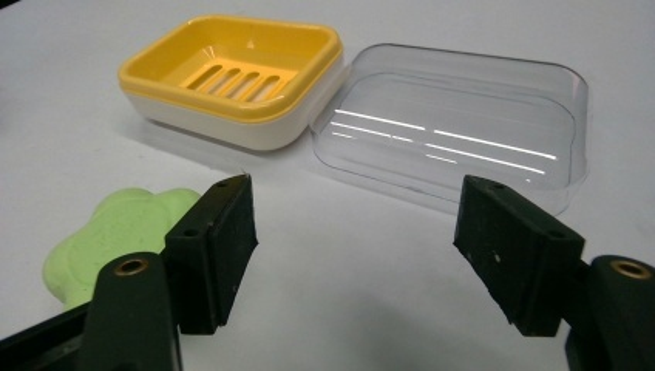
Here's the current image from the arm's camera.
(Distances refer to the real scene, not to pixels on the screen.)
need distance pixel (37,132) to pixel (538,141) about 329 mm
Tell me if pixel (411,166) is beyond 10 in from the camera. no
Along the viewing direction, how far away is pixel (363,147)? about 187 mm
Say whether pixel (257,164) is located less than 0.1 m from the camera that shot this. no
